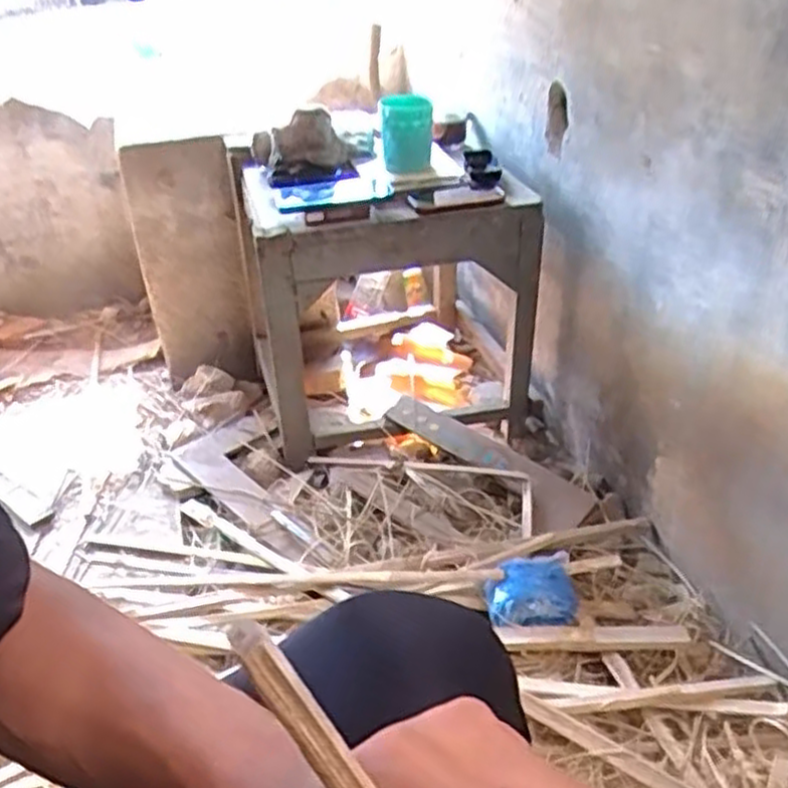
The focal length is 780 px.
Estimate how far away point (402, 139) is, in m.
1.19
